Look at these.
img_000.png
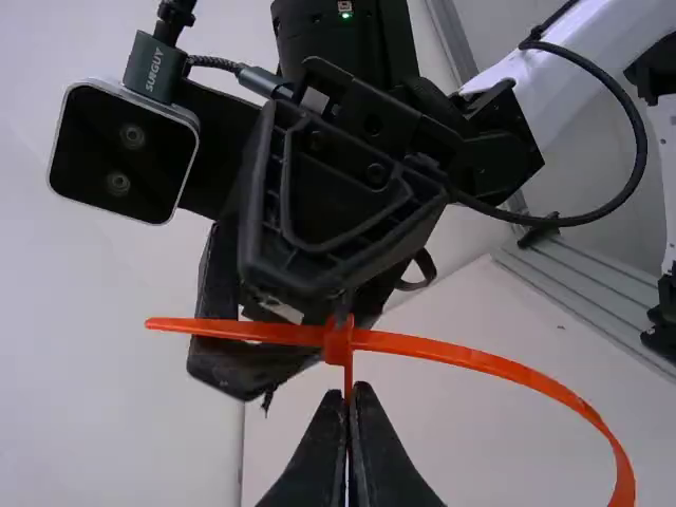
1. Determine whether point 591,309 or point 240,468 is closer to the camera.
Point 591,309
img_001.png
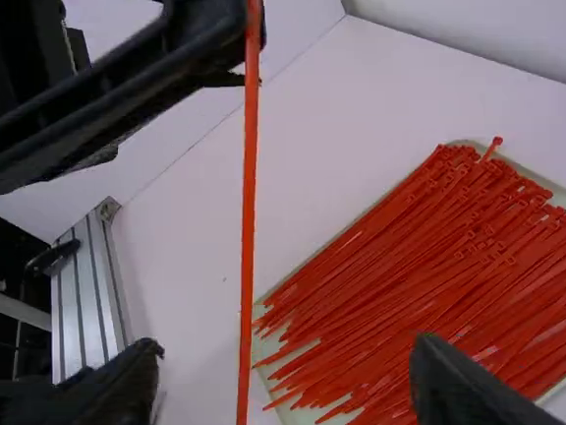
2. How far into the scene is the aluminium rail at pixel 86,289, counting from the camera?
642 mm
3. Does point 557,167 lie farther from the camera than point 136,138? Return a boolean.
False
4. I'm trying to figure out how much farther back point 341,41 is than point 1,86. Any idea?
659 mm
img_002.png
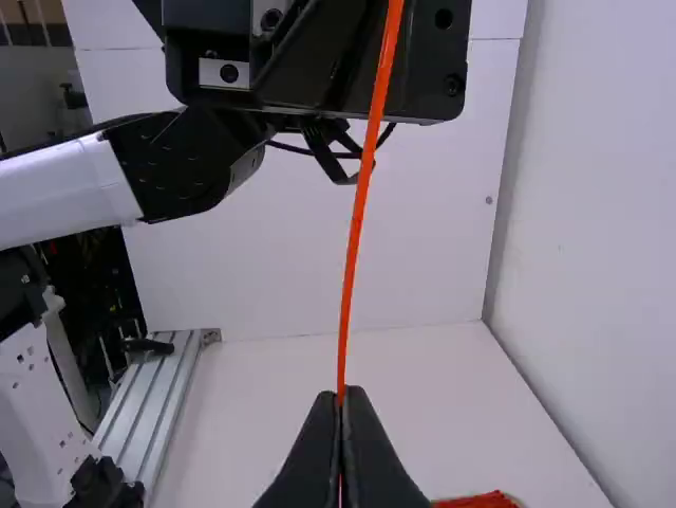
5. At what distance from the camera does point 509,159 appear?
863 mm
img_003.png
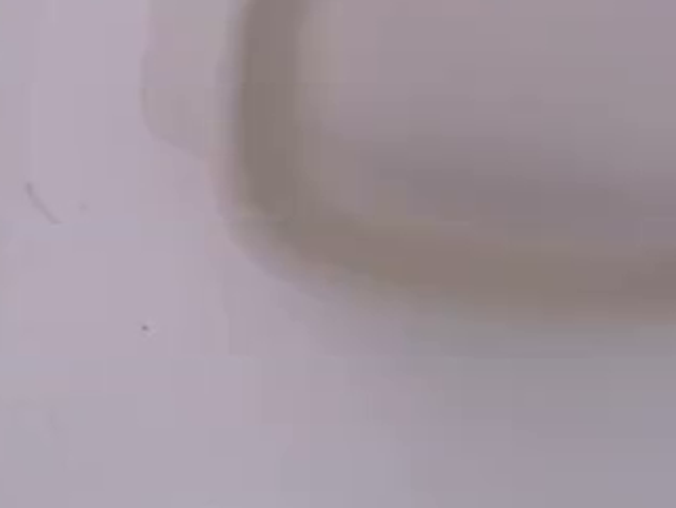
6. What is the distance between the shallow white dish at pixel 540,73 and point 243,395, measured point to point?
154 mm
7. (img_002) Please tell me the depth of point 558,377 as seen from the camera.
745 mm
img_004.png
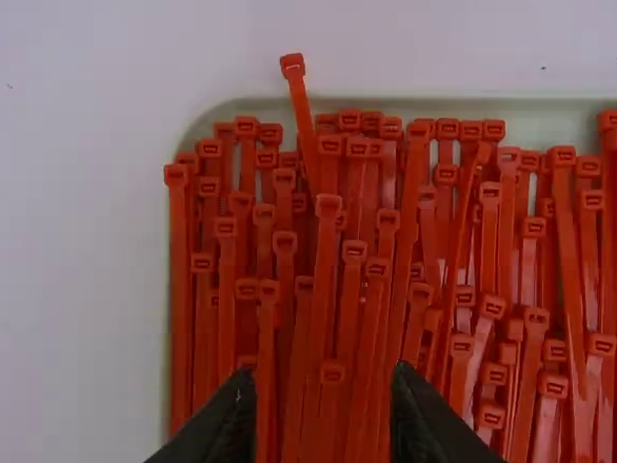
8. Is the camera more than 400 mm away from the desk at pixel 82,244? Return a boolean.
False
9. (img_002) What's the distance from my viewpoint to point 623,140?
565 mm
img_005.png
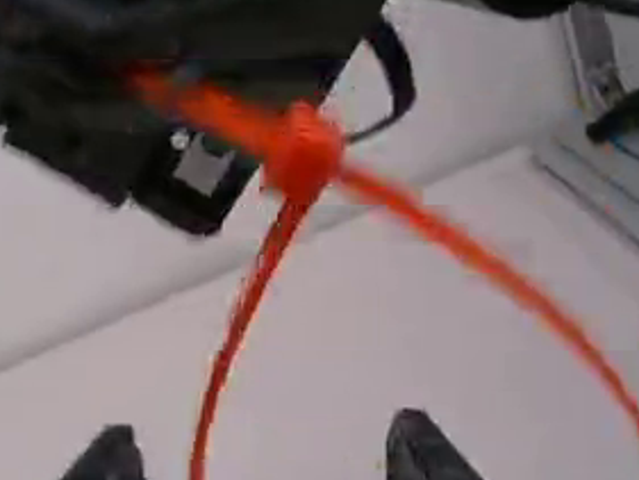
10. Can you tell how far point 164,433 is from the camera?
816 mm
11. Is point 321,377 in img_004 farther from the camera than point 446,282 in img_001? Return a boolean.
False
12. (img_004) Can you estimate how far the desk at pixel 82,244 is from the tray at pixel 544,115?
201 mm
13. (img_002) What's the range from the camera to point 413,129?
793 mm
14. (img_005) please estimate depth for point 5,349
985 mm
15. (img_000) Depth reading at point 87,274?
700 mm
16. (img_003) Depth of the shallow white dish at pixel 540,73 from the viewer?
276 mm
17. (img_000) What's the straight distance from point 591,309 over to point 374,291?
653 mm
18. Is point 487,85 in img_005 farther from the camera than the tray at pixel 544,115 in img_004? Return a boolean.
True
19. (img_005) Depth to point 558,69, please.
989 mm
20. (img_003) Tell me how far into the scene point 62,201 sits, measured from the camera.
303 mm
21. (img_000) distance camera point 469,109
244 mm
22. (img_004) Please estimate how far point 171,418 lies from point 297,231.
88 mm
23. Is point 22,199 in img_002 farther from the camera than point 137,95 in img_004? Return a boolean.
True
